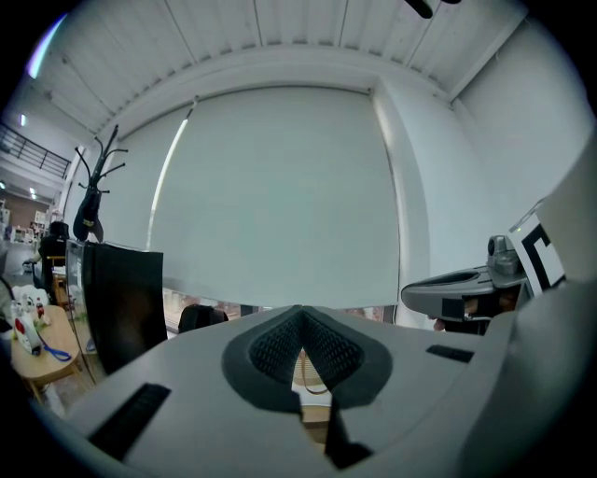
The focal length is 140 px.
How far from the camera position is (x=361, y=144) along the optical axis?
2.803ft

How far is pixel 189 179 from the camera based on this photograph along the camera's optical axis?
2.585ft

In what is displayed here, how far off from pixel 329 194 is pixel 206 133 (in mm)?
1095

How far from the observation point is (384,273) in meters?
0.732

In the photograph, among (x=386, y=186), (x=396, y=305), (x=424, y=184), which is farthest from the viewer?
(x=386, y=186)

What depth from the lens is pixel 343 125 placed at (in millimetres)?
876

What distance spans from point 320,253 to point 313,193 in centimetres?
34.1

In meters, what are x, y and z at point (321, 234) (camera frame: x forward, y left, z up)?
(0.753, -0.110, 0.013)

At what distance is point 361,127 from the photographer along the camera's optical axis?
882 mm

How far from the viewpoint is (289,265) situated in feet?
2.385

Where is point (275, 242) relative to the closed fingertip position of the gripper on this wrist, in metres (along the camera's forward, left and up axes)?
(0.633, 0.143, 0.027)

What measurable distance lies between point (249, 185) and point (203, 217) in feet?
1.121

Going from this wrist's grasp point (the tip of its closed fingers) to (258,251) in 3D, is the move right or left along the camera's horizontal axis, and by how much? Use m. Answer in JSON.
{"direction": "left", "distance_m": 0.234}

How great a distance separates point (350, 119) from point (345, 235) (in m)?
0.956

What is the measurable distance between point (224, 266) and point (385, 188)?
1.093 m

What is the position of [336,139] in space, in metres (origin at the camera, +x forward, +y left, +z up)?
(0.851, -0.245, 0.681)

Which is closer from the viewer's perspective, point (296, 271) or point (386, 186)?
point (296, 271)

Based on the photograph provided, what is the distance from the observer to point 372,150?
85.0cm

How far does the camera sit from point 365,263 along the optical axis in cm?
73.7

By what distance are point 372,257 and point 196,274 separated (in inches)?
40.54

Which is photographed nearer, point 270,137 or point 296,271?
point 296,271

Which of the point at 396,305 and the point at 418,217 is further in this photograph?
the point at 396,305

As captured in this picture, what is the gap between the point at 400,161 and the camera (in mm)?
770

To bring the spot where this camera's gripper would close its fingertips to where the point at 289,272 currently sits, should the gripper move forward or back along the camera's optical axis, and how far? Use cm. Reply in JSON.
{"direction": "forward", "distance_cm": 61.2}

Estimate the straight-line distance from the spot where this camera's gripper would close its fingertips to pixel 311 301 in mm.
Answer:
659

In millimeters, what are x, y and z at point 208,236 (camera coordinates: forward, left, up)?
(738, 542, 3)

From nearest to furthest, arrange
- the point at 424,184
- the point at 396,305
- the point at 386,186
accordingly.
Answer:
the point at 424,184
the point at 396,305
the point at 386,186
